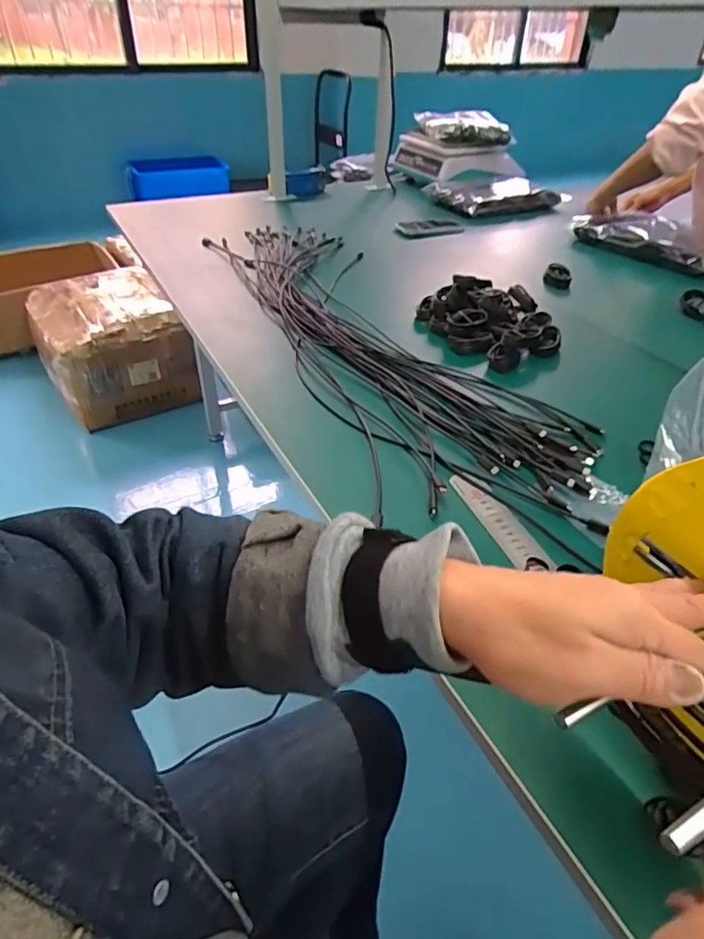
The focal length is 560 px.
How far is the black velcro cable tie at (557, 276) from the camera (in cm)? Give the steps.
Endpoints: (543, 276), (571, 276)
Actual size ≈ 5.6 cm
Size in the image = 571 − 543 = 28 px
Distance from the camera = focal length × actual size / size in the image = 560 × 5.6 / 28 = 112.0 cm
